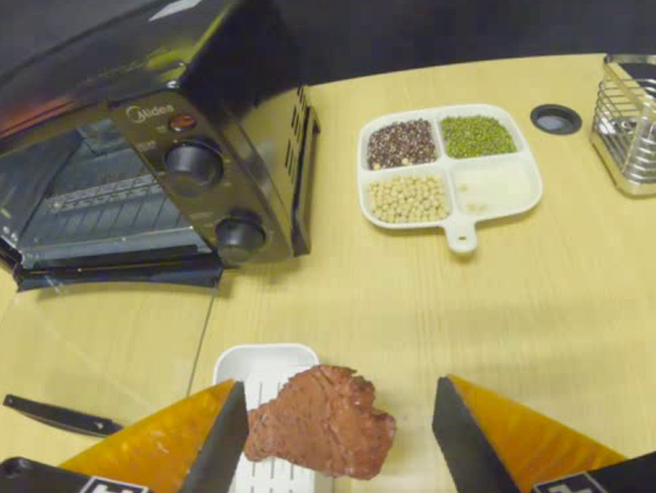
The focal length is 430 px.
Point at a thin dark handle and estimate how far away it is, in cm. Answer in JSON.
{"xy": [61, 417], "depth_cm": 24.1}
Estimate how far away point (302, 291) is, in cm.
33.0
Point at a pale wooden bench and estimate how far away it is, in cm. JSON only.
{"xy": [619, 320], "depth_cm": 25.3}
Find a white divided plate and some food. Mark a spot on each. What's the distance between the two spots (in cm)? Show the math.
White divided plate: at (451, 169), depth ≈ 35.8 cm
Food: at (322, 421), depth ≈ 17.8 cm
Gap in the image plane ≈ 19.0 cm
Depth gap = 35.8 - 17.8 = 18.0 cm
Distance = √(gap in the image plane² + depth gap²) = √(19.0² + 18.0²) = 26.2 cm
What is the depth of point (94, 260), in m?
0.354
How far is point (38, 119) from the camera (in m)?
0.222
